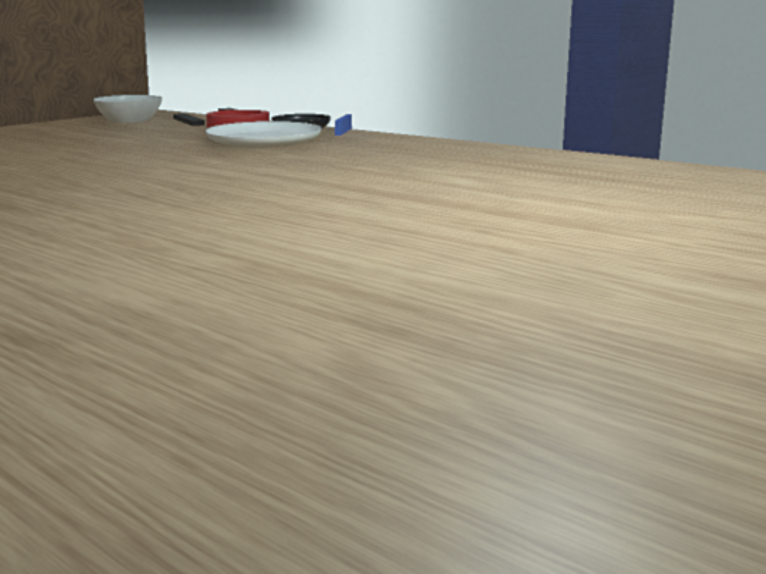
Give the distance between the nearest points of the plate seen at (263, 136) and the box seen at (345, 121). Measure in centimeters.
3.0
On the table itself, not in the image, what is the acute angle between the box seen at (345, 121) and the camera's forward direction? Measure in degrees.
10
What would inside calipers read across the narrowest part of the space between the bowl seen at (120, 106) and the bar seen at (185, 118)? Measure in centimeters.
2.6
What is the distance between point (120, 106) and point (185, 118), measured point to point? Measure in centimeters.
11.0
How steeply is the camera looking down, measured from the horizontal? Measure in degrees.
19
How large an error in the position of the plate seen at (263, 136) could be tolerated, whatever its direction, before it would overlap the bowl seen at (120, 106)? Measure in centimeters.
23.0
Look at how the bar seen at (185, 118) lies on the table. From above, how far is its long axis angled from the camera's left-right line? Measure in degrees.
60
